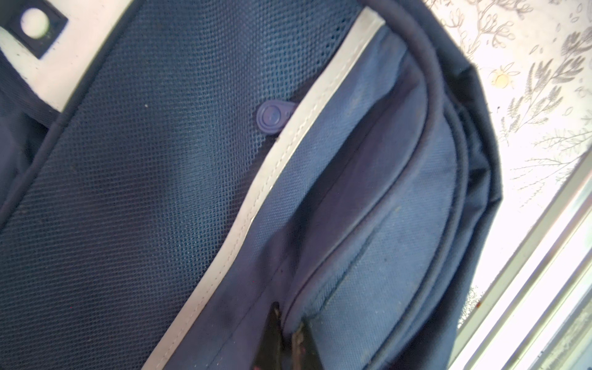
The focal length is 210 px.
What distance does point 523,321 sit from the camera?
186mm

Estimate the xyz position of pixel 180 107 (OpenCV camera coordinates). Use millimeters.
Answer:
(-45, -33, 86)

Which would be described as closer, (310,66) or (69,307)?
(310,66)

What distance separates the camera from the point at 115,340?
0.097 meters

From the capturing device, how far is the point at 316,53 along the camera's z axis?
0.072 m

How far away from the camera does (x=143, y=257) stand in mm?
95

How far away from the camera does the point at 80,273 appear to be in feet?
0.308

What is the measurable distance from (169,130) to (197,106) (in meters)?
0.015

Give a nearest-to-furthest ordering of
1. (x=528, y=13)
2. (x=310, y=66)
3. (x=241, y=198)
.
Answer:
(x=310, y=66) < (x=241, y=198) < (x=528, y=13)

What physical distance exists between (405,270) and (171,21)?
135 millimetres

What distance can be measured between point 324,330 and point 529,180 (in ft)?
0.723

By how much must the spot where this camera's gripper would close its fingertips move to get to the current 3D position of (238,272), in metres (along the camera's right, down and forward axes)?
(-0.022, -0.016, 0.004)

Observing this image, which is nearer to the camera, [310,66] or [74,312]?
[310,66]

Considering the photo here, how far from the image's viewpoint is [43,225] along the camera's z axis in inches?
3.57

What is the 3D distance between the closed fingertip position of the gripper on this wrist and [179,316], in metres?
0.051

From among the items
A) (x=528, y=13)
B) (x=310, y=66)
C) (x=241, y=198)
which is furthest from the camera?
(x=528, y=13)

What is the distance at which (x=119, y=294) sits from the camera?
0.315ft

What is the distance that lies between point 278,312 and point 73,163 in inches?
4.18

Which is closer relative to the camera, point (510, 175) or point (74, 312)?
point (74, 312)

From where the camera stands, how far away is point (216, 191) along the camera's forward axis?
0.309 feet

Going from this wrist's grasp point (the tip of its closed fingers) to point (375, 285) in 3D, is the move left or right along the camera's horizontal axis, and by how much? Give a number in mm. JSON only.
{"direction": "right", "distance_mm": 38}

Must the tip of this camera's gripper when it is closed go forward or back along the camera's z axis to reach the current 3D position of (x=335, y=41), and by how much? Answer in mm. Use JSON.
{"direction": "back", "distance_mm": 24}

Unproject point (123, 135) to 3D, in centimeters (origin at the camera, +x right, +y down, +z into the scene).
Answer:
(-7.0, -2.3, 8.8)

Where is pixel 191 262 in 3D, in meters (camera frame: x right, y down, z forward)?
(-0.045, 0.030, 0.097)

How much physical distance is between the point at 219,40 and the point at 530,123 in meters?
0.246

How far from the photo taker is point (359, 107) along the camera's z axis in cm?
7.3

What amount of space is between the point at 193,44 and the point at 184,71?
1.1 cm
